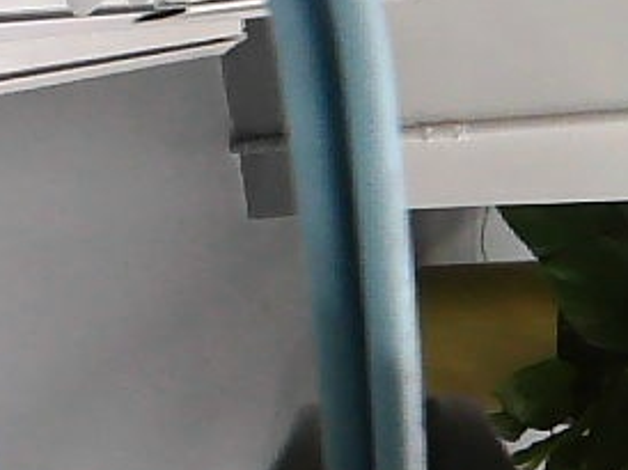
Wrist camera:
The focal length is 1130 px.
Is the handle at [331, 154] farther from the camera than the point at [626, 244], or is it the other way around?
point at [626, 244]
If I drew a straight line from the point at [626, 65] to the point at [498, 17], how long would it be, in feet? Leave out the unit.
0.5
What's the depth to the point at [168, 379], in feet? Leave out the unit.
5.0
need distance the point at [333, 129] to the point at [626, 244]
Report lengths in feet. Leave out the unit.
5.7
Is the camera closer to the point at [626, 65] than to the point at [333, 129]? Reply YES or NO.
NO
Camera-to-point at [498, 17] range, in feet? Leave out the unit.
4.5
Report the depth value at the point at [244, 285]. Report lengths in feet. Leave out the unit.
5.5
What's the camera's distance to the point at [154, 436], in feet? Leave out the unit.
4.9
